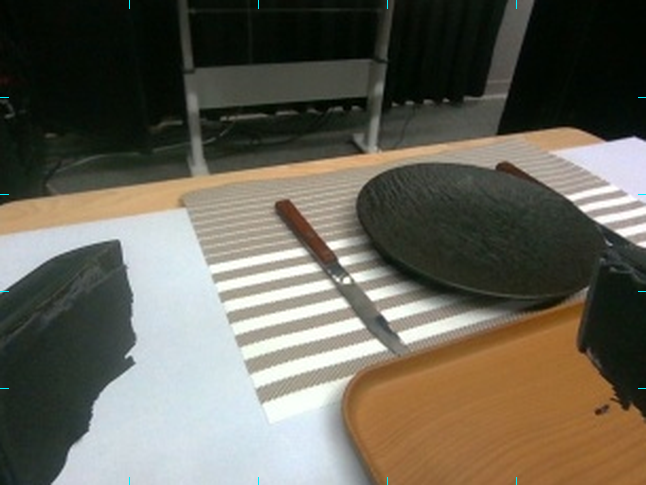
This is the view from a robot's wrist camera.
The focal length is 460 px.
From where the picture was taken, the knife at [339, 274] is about 359mm away.
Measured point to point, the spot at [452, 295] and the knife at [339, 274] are 87mm apart.
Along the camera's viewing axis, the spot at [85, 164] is 1874mm out.
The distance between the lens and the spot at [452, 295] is 353mm.
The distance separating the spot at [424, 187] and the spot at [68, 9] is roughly 1552mm.
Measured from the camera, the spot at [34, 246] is 371mm away.
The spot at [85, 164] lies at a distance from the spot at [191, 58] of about 670mm.
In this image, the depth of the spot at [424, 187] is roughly 459mm.
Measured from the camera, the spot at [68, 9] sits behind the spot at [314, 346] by 1173mm.
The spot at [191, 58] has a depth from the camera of 1605mm.
